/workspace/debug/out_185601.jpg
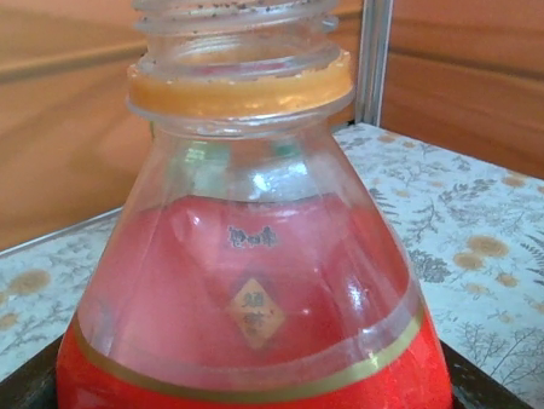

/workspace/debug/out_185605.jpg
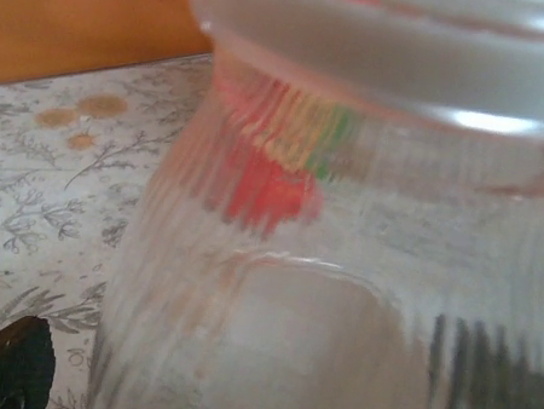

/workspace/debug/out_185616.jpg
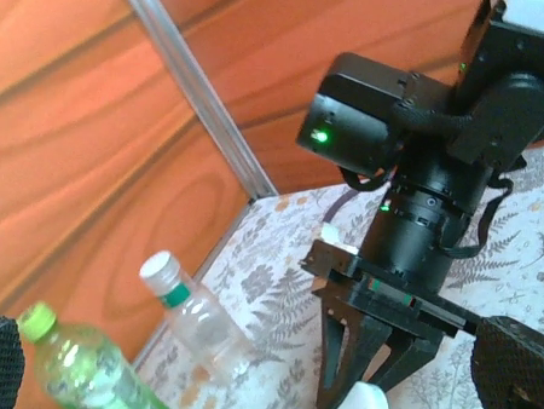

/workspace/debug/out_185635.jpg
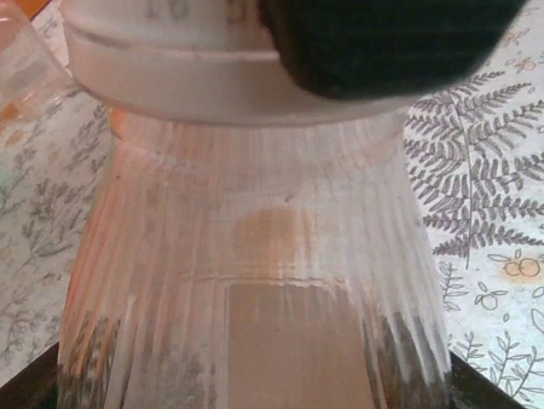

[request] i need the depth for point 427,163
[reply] Around 26.5 centimeters
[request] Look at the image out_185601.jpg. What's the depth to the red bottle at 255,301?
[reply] Around 6.7 centimeters
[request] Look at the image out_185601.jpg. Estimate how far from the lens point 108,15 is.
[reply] Around 52.6 centimeters
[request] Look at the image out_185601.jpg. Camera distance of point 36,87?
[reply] Around 50.2 centimeters
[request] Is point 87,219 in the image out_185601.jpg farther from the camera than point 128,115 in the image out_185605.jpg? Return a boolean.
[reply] True
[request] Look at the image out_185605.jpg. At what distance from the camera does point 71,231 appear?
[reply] Around 26.3 centimeters
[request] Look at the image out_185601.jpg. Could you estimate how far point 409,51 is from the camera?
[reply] Around 80.3 centimeters
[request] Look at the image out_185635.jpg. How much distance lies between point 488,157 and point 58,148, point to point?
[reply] Around 32.3 centimeters
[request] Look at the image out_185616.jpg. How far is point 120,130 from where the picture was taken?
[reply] Around 72.2 centimeters
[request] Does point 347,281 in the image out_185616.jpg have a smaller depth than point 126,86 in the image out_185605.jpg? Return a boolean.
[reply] True
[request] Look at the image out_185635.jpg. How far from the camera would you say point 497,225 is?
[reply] Around 23.0 centimeters
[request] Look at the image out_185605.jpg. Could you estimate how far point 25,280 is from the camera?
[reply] Around 23.2 centimeters
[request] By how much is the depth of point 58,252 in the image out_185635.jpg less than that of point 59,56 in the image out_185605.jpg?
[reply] 13.0 centimeters
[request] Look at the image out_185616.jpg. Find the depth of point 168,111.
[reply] Around 79.9 centimeters
